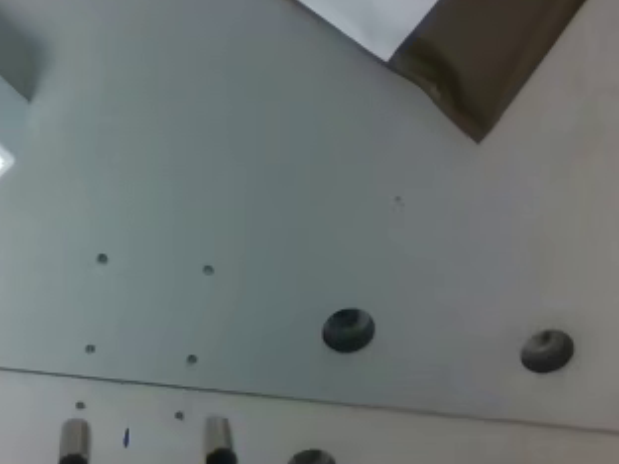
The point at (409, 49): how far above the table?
Its height is 0.7 inches.

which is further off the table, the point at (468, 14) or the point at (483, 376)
The point at (468, 14) is higher.

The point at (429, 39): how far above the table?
Its height is 0.7 inches.

